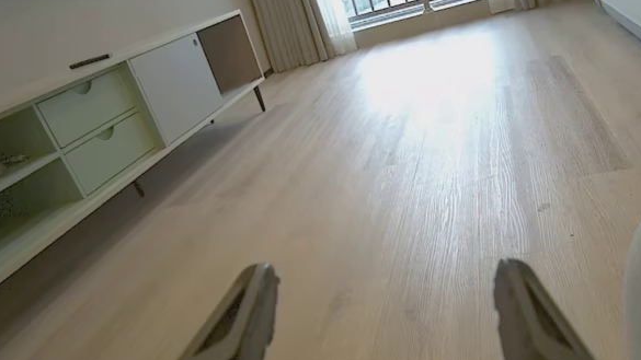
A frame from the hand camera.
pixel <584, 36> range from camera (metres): 2.20
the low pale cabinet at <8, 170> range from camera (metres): 1.45
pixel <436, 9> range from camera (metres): 3.37
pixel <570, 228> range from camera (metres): 1.02
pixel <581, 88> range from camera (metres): 1.68
